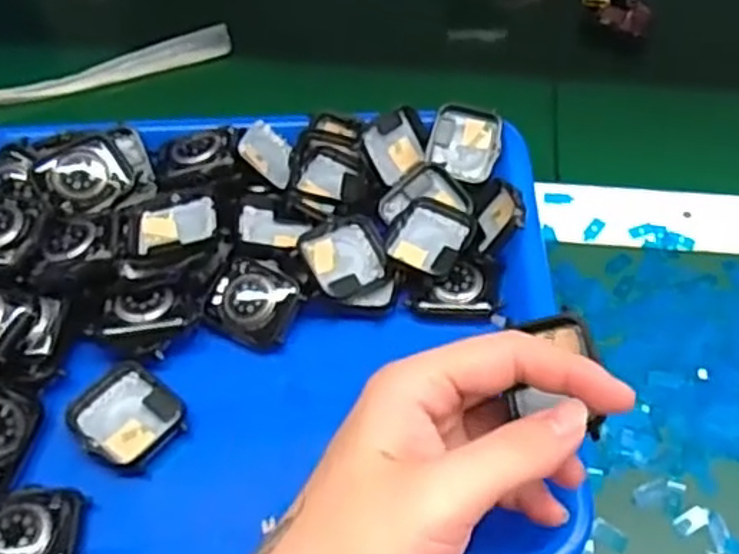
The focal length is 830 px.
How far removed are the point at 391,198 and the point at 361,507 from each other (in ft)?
0.668

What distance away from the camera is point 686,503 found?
35.0 cm

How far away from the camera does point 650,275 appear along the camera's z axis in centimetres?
41.5

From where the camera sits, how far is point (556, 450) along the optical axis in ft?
0.867

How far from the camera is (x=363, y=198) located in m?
0.424

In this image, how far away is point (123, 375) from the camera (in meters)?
0.394

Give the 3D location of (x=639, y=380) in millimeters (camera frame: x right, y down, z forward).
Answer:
(126, 48, 381)

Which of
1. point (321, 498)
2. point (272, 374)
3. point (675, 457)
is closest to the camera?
point (321, 498)

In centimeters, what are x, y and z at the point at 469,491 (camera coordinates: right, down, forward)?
(3.0, 6.3, 25.0)

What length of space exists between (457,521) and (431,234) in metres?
0.192

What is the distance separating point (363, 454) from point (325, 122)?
0.225 metres

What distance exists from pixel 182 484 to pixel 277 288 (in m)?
0.093

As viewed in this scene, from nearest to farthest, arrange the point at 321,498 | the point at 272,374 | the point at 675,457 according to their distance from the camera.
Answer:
the point at 321,498 → the point at 675,457 → the point at 272,374

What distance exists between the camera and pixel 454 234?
0.416 metres

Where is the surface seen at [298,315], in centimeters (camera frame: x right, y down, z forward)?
(-3.2, 1.7, 40.3)

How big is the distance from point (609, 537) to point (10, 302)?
0.278m

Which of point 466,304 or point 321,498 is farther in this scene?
point 466,304

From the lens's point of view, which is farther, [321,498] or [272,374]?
[272,374]

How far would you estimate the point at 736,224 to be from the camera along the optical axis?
429mm

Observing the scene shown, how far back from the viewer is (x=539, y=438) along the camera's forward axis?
0.869 feet

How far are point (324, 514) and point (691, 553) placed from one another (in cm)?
16.9

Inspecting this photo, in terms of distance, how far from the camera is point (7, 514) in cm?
35.8
